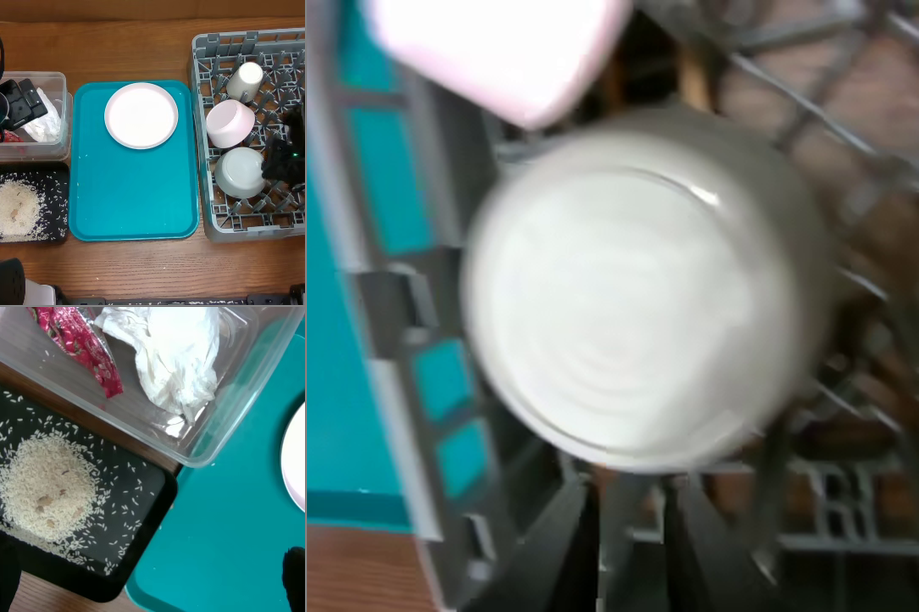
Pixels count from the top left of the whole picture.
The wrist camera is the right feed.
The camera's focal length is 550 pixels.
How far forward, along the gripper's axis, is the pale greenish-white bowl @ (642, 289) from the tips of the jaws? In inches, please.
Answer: 3
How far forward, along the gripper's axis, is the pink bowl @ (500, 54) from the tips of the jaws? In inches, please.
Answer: 3
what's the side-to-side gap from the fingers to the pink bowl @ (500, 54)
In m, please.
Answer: left 0.03
